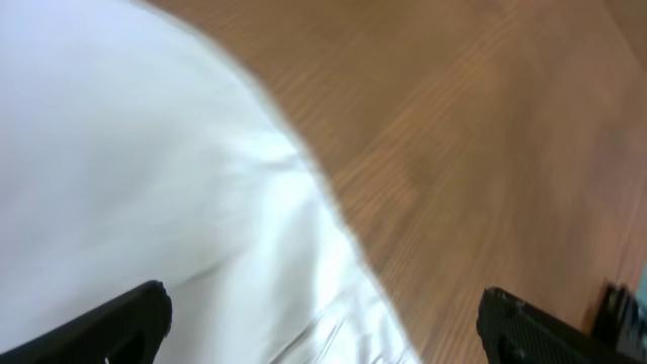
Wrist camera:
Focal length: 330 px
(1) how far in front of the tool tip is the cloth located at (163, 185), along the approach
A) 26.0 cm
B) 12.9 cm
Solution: B
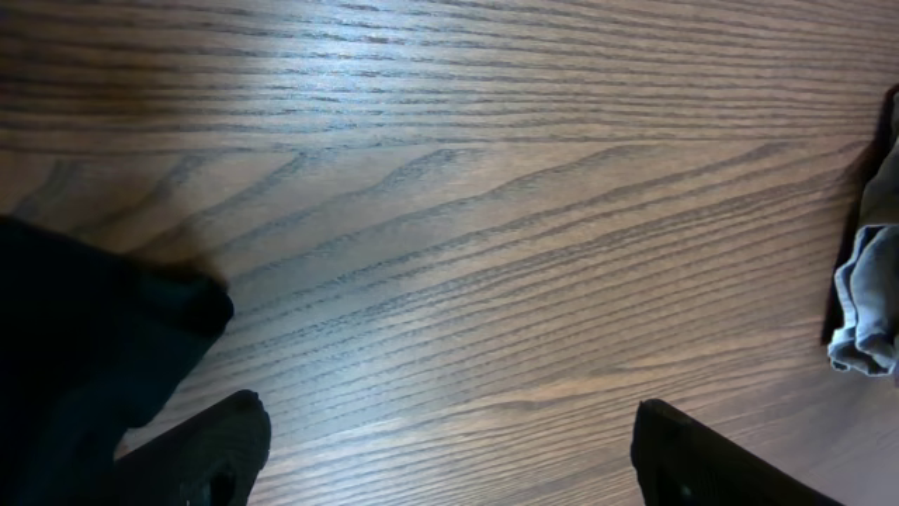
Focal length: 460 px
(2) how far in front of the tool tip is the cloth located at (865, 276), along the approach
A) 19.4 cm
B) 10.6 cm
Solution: A
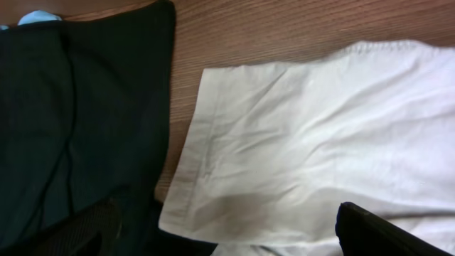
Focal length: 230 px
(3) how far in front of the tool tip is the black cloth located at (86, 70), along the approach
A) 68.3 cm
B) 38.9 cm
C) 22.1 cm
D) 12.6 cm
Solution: C
